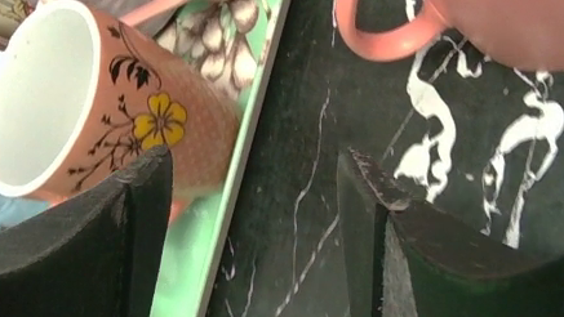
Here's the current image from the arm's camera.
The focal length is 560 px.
Query: If the handle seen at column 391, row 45 were shoved to the left across the picture, would it head toward the middle or the edge?
Result: the middle
Query: Suppose the handle was the goal and the gripper had been traveling to the right as the camera sees it. Has it stopped short or overshot?
Result: stopped short
